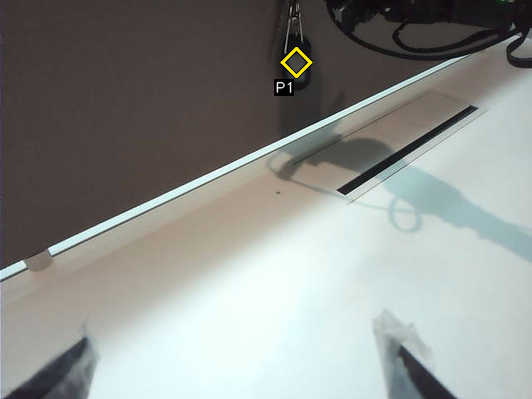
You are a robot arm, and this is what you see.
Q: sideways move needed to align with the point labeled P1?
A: Right by 3.5 cm.
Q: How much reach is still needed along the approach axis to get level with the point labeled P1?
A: 43.8 cm.
